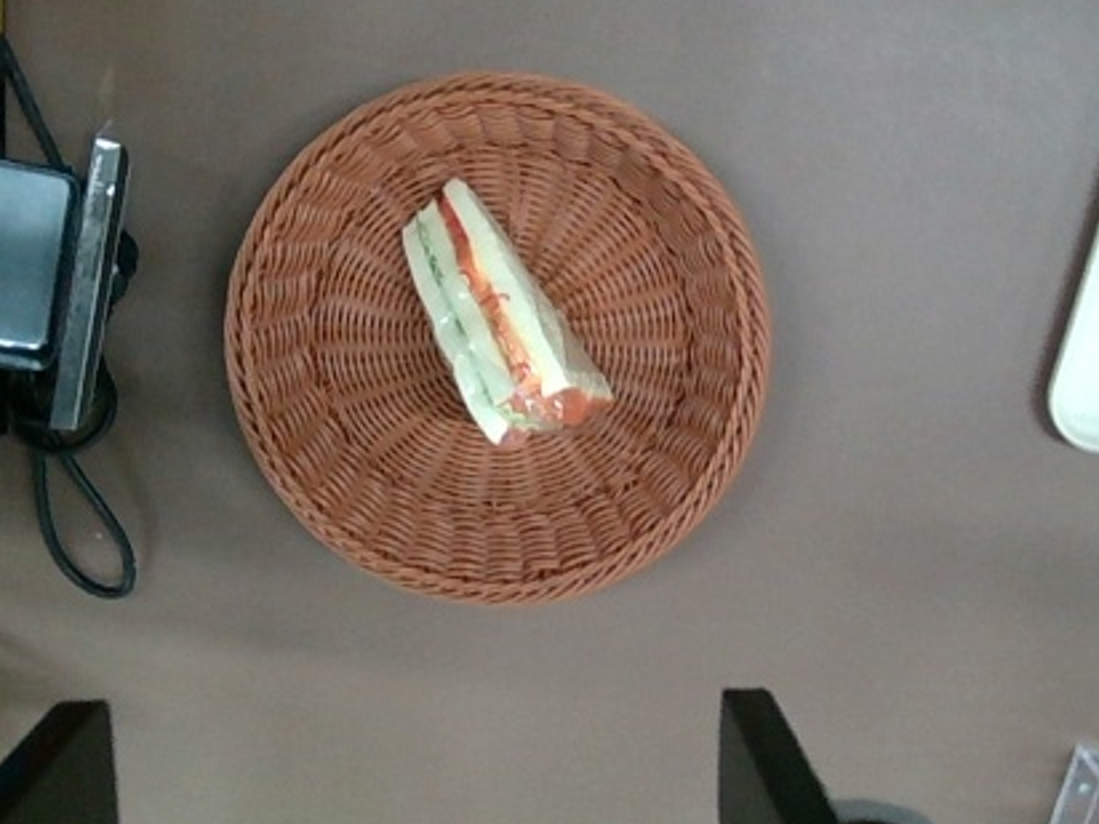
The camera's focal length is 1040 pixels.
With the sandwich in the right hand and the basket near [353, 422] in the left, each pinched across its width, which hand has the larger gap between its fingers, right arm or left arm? left arm
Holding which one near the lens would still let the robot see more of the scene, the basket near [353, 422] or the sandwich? the sandwich
